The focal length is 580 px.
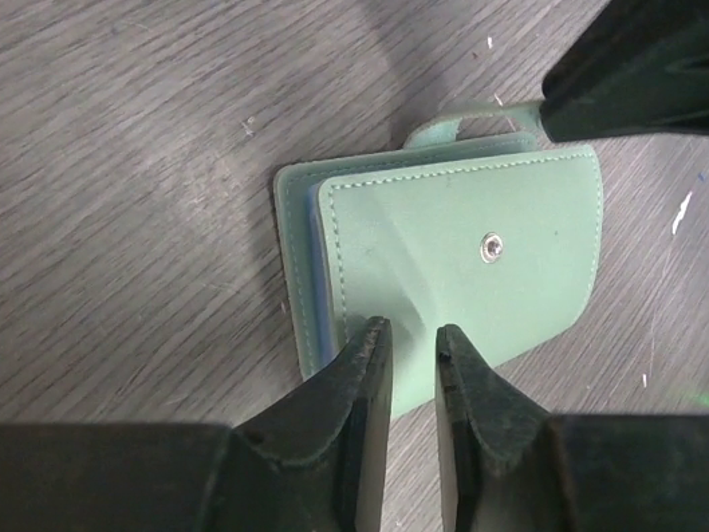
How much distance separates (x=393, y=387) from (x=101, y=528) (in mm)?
135

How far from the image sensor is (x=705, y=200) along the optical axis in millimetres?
303

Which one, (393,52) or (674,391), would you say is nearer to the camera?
(393,52)

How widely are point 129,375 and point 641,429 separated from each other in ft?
0.417

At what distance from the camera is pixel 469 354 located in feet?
0.369

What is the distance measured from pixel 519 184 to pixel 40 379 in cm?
13.0

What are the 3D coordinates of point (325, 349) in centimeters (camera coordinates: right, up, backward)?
(-0.7, -2.2, -15.8)

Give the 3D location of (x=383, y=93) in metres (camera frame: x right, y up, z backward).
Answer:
(0.009, 0.051, -0.169)

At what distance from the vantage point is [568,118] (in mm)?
133

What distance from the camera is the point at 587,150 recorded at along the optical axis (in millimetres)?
182

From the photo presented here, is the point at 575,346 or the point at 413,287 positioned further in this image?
the point at 575,346

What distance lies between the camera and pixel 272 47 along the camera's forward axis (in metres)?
0.148

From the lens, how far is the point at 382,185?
0.145 m

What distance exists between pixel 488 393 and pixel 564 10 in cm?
18.0

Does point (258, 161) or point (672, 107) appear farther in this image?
point (258, 161)

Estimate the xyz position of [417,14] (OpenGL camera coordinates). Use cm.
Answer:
(1.9, 7.6, -17.3)

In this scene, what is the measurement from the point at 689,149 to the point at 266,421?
28.8 cm

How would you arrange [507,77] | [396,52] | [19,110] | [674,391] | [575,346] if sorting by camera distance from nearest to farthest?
[19,110] < [396,52] < [507,77] < [575,346] < [674,391]

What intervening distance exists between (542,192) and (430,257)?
0.148ft

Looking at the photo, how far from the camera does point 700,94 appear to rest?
11.9 centimetres

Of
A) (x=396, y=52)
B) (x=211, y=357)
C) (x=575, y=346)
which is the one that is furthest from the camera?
(x=575, y=346)

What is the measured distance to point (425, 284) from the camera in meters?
0.157

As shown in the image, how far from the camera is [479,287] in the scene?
0.167 meters
